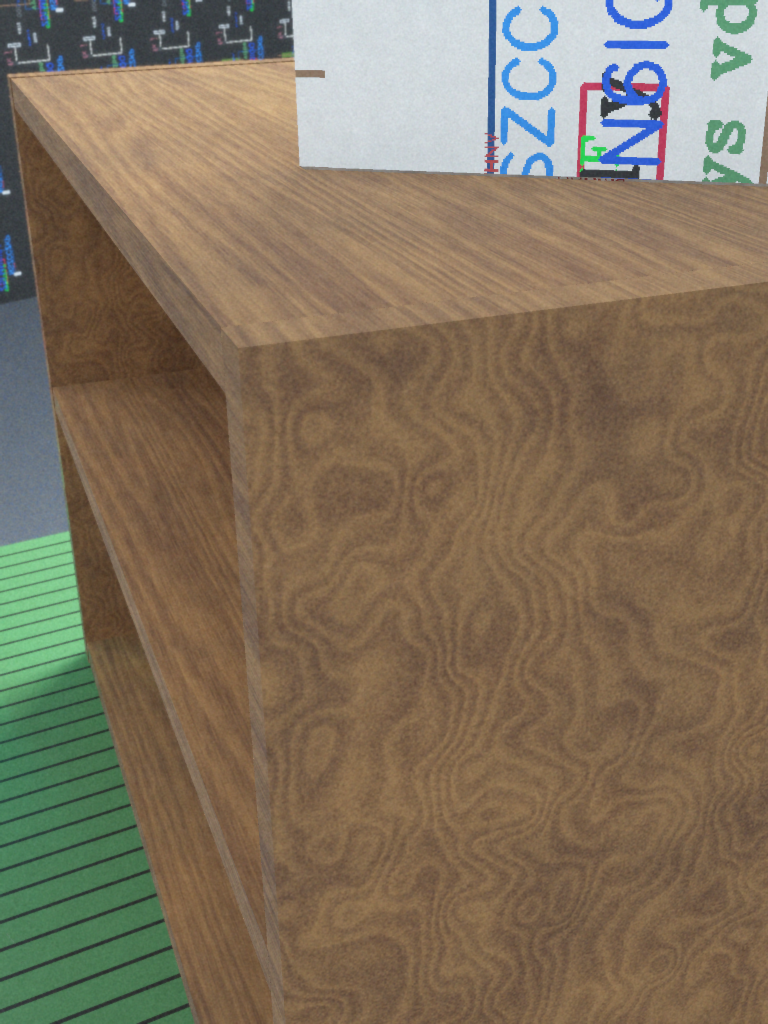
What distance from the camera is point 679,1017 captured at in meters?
0.303

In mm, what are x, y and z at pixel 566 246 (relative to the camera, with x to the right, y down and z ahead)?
(36, -53, 259)

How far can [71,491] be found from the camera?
616mm

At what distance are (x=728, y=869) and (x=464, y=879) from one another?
6.5cm

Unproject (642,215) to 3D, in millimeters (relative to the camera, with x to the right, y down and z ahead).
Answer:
(56, -64, 282)

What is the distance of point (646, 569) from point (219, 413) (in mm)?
338

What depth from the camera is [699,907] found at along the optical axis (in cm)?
29.0

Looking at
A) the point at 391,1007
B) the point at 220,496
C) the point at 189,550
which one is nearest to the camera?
the point at 391,1007

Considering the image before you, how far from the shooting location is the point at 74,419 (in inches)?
21.88

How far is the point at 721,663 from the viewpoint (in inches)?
10.35

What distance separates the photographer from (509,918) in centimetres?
27.1

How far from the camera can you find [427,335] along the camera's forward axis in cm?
21.2

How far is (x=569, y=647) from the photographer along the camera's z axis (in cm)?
24.8

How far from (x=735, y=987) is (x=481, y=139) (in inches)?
8.33

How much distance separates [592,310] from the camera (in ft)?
0.724

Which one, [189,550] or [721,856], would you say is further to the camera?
[189,550]

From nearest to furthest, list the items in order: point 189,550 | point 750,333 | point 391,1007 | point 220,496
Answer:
point 750,333 → point 391,1007 → point 189,550 → point 220,496

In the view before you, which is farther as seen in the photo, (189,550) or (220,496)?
(220,496)

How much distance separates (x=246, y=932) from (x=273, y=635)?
0.273 metres

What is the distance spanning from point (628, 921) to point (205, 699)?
0.430 ft

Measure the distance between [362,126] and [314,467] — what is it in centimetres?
14.6

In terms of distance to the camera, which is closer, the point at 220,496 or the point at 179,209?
the point at 179,209

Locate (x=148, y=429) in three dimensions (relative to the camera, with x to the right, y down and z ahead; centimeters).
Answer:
(-9.8, -3.4, 54.3)
